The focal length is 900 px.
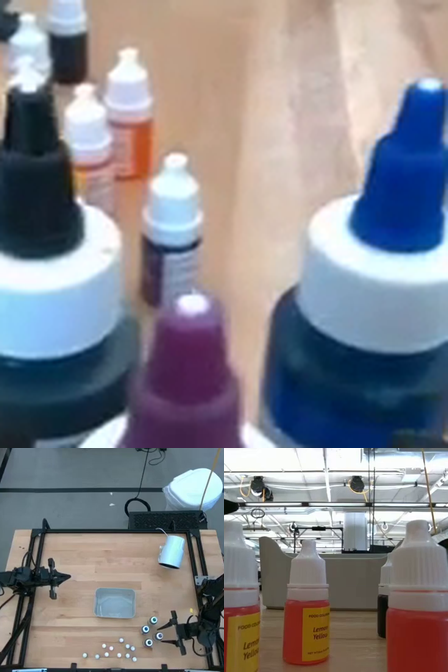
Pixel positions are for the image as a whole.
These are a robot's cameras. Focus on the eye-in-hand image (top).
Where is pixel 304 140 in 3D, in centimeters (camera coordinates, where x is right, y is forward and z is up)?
(3.2, 39.4, 3.4)

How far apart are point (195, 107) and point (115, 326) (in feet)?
0.897

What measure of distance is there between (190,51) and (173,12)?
0.060 m

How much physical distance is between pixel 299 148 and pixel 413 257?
0.244 metres

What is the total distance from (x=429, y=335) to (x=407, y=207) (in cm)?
2.1

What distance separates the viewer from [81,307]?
0.139 metres

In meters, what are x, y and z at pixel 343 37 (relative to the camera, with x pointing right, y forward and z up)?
(0.061, 0.499, 0.097)

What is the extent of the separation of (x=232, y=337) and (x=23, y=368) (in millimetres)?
140

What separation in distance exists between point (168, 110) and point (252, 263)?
123 millimetres

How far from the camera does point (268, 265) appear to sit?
0.310 meters

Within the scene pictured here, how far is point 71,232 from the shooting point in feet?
0.454

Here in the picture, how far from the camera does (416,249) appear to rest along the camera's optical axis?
0.475 feet

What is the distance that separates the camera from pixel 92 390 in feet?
0.471

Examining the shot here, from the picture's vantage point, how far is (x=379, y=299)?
0.143 m

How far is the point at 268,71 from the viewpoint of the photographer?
1.489 feet

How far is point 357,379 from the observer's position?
14.9cm

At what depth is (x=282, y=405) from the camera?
16.0 centimetres

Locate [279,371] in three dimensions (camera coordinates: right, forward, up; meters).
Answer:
(0.009, 0.159, -0.026)
